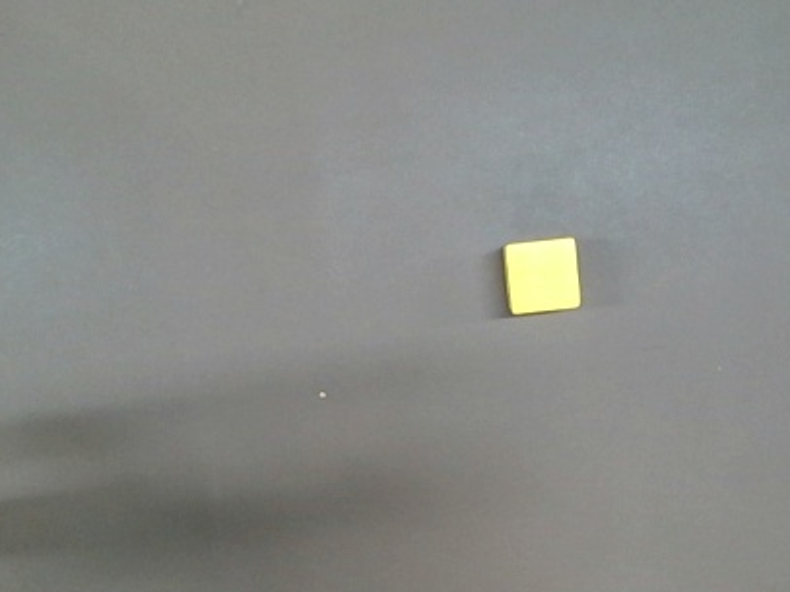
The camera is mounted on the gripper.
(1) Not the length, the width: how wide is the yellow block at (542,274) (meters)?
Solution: It measures about 0.052 m.
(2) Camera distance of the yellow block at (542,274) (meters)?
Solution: 0.529 m from the camera.
